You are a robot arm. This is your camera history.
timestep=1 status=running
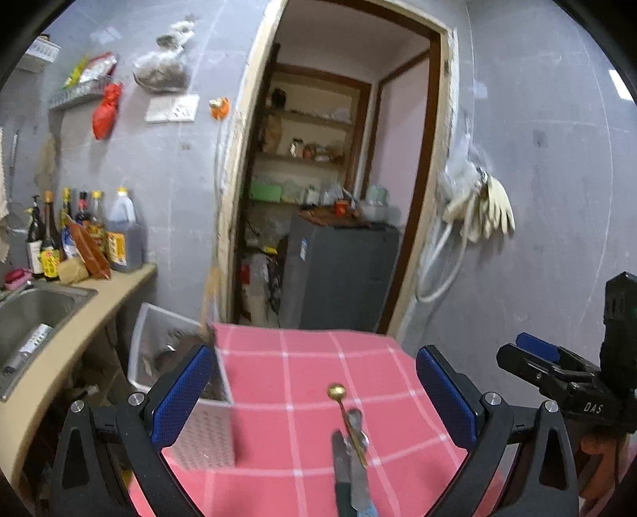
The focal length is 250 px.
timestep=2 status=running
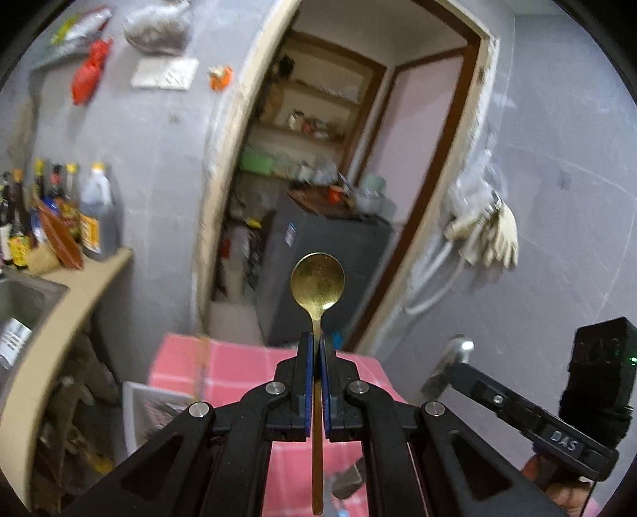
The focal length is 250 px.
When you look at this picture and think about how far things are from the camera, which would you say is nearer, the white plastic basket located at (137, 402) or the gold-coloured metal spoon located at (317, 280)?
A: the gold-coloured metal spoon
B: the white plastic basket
A
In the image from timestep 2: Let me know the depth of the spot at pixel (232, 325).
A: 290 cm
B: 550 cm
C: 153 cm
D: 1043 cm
C
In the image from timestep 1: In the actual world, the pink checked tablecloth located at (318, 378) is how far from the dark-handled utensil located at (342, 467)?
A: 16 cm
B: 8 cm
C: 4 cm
A
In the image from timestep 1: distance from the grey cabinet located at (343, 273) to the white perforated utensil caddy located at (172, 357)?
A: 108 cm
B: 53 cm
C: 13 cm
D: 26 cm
A
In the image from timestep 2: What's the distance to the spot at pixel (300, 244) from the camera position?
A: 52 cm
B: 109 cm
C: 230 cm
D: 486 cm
B
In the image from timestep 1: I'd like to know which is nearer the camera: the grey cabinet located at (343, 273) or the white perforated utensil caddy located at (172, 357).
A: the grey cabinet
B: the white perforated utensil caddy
B
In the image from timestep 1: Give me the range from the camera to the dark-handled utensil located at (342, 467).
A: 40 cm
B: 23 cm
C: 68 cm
B
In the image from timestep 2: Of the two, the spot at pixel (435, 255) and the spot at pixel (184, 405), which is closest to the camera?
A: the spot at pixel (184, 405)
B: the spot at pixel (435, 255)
A
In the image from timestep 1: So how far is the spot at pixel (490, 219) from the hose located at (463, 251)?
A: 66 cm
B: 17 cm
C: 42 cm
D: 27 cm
B
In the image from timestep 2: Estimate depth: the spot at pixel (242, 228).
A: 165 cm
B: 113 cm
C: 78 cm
A
